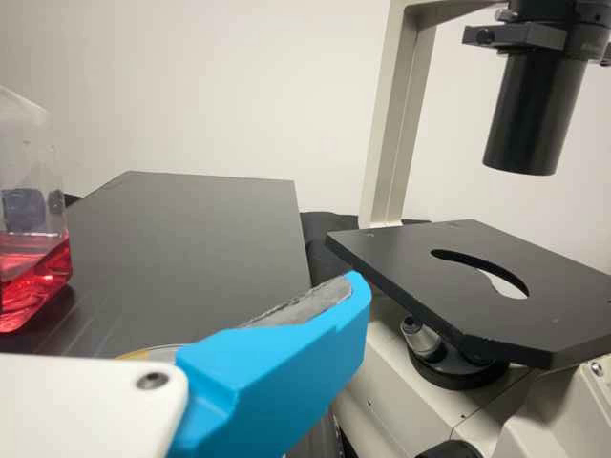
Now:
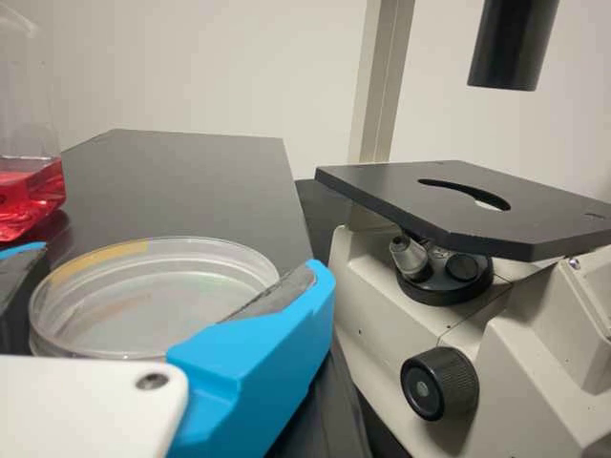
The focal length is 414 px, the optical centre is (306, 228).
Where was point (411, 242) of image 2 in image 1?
[424, 327]
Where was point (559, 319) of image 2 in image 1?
[580, 427]
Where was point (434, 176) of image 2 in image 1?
[449, 245]
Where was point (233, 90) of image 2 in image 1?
[248, 123]
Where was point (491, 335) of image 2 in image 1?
[507, 437]
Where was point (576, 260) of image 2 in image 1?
[598, 366]
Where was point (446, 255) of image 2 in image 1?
hidden
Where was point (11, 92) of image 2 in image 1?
[22, 181]
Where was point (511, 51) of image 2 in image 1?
[530, 136]
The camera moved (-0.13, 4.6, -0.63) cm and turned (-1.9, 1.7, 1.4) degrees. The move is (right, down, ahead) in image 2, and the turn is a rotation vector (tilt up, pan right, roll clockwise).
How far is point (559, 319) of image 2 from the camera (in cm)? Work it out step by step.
In image 1: (580, 427)
Lens distortion: small
With the camera's turn undone = (580, 427) rotated by (1.9, -1.7, -1.4) degrees = (563, 400)
Disparity in y = 400 - 319 = 81 px
Pixels from centre = 400 - 228 = 172 px
Depth = (focal length * move down - pixels from centre * move ahead) / disparity = (414 * 4.6 - 172 * (-0.63)) / 81 = (1904.4 - (-108.36)) / 81 = 2012.76 / 81 = 24.8 cm
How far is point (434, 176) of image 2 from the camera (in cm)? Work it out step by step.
In image 1: (449, 245)
Lens distortion: small
With the camera's turn undone = (449, 245) rotated by (1.9, -1.7, -1.4) degrees = (435, 228)
Disparity in y = 228 - 176 = 52 px
Pixels from centre = 228 - 228 = 0 px
Depth = (focal length * move down - pixels from centre * move ahead) / disparity = (414 * 4.6 - 0 * (-0.63)) / 52 = (1904.4 - 0) / 52 = 1904.4 / 52 = 36.6 cm
